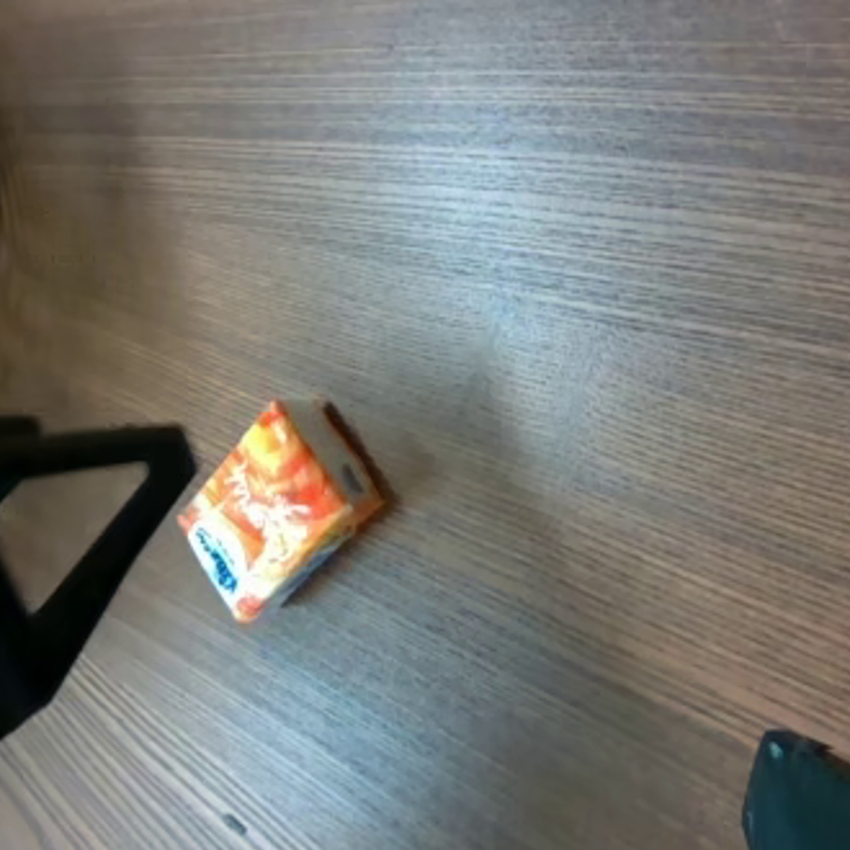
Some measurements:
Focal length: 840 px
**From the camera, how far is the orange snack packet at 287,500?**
Measured from the camera, the orange snack packet at 287,500 is 29 centimeters away.

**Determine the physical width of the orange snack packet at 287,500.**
To fit around the orange snack packet at 287,500, the fingers should spread 7 centimeters.

